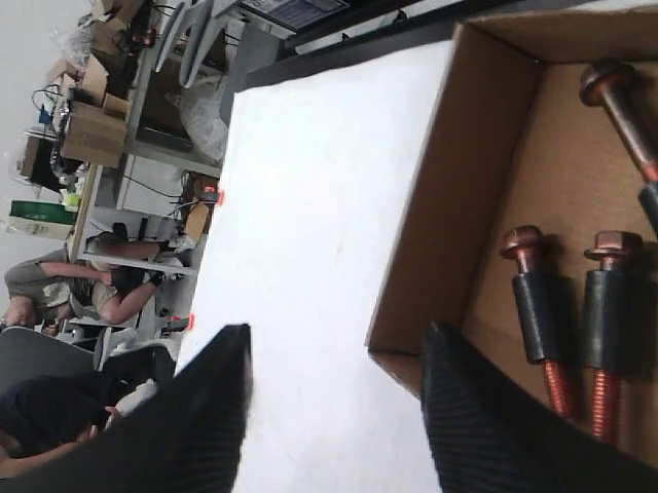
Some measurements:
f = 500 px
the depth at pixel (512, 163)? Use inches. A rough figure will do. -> 9
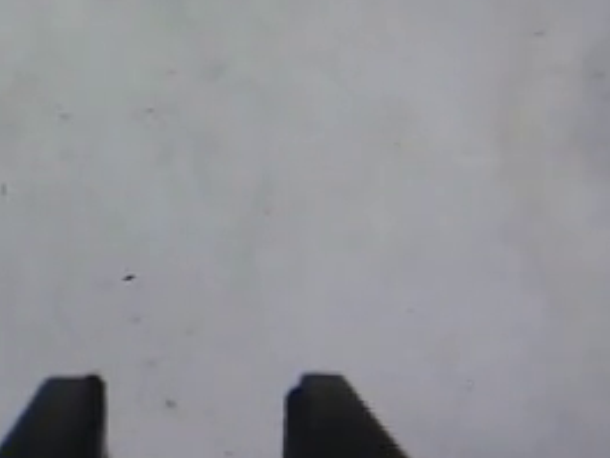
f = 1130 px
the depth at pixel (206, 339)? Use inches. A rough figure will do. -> 9
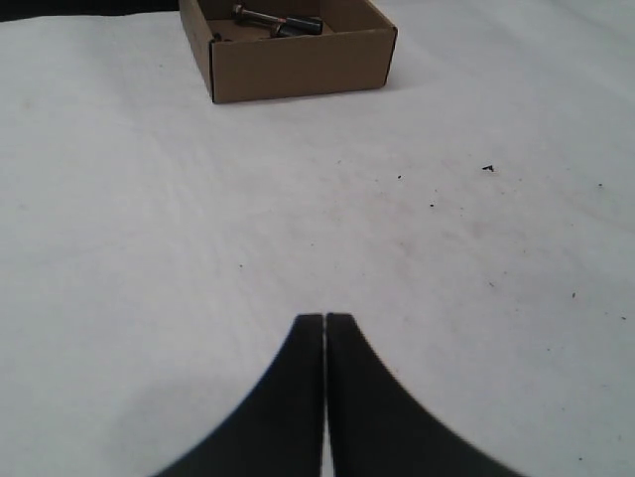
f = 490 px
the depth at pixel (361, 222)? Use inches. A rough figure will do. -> 12
